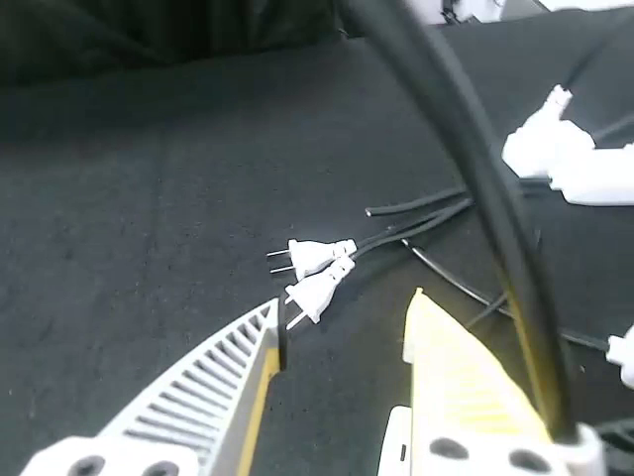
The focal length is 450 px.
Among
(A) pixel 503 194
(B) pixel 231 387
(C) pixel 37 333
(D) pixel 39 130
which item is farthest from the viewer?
(D) pixel 39 130

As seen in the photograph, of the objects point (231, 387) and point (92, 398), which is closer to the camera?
point (231, 387)

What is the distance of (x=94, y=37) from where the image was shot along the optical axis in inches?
15.17

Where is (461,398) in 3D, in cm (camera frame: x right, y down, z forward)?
(3.1, 3.3, 9.0)

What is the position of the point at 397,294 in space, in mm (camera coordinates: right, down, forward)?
(51, 34, 251)

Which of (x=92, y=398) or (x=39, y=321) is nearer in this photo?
(x=92, y=398)

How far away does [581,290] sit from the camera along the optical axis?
248 millimetres

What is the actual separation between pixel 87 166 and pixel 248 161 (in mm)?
116

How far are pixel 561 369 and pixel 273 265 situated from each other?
0.202 m

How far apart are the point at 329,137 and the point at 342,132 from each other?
11mm

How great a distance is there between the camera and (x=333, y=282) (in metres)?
0.245

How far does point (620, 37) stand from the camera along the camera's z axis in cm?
40.3

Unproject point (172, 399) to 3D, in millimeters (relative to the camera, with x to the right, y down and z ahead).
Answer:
(-25, 32, 86)

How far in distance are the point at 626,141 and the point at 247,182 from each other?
0.270 m

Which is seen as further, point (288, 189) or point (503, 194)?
point (288, 189)

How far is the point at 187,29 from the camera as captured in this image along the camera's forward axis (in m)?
0.391

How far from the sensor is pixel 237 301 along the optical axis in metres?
0.252

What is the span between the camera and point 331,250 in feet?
0.855

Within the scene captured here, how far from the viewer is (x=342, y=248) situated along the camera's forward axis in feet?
0.863

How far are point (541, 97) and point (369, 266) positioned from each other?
211mm

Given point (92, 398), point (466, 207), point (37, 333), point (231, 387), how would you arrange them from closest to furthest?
point (231, 387) < point (92, 398) < point (37, 333) < point (466, 207)

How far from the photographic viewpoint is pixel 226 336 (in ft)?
0.342

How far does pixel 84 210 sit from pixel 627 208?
1.140 feet
